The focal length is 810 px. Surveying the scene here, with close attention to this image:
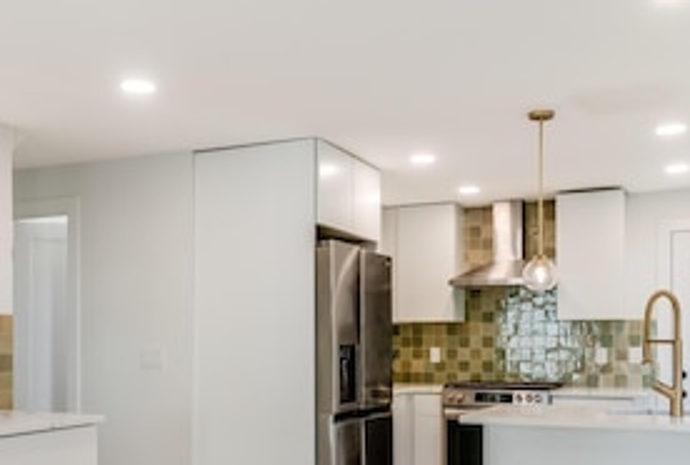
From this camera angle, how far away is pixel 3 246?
3.87 meters

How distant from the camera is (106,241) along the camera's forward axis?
485 cm

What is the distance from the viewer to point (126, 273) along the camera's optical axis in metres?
4.77

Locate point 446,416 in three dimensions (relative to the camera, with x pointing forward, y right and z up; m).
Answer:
(5.86, 0.74, -1.37)

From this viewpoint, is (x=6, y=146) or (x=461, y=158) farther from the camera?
(x=461, y=158)

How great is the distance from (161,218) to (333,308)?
3.95 ft

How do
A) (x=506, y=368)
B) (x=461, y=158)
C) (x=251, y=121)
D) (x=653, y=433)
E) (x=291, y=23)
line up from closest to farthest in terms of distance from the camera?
1. (x=291, y=23)
2. (x=653, y=433)
3. (x=251, y=121)
4. (x=461, y=158)
5. (x=506, y=368)

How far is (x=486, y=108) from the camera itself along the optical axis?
12.8ft

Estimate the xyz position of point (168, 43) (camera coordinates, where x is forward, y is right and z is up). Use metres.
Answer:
(3.02, -0.64, 0.67)

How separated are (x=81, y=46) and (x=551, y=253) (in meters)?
4.23

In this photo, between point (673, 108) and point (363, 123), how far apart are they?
1.45 m

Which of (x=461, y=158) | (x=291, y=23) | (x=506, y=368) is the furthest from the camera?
(x=506, y=368)

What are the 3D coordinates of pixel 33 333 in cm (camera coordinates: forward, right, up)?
(558, -222, -72)

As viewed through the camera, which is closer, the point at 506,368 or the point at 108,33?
the point at 108,33

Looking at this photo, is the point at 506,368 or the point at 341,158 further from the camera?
the point at 506,368

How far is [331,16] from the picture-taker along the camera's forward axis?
9.19ft

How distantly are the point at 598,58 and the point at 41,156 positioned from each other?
3.16 metres

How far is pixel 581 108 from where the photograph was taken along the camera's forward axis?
155 inches

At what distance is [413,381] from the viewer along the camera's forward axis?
6.70m

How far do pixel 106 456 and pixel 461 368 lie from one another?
304 centimetres

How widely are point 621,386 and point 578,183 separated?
1.56 meters

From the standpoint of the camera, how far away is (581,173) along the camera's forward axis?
546cm

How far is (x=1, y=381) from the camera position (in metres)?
3.79
